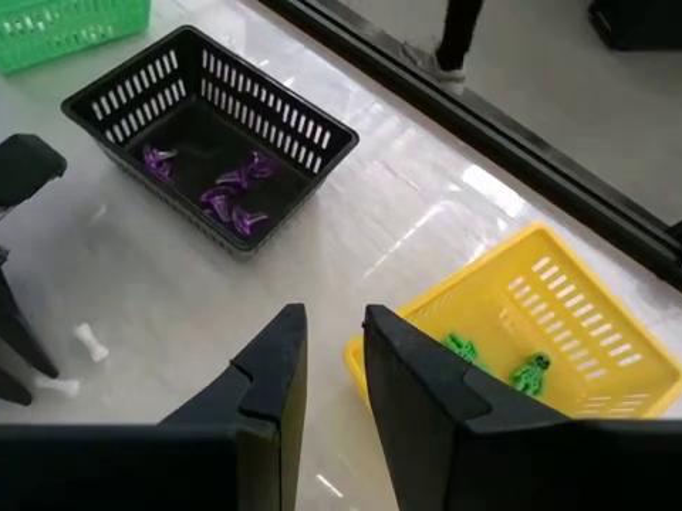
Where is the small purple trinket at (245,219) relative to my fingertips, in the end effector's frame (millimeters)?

50 mm left / 35 mm down / 205 mm forward

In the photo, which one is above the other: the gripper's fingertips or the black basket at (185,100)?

The black basket at (185,100)

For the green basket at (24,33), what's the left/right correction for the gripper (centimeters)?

21.4 cm left

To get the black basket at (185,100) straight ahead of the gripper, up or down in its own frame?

Up

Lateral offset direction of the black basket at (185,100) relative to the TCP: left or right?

Left

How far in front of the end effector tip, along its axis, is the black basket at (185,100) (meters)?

Roughly 0.274 m

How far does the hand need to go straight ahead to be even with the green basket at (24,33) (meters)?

Roughly 0.272 m

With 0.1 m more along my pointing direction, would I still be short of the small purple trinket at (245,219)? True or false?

True

